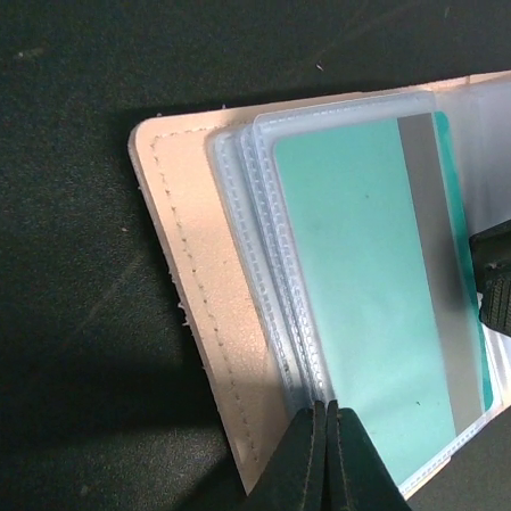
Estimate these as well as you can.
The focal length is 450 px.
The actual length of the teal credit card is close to 0.084 metres.
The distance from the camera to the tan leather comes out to 0.081 metres.
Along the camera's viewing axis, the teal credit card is 0.102 metres out.
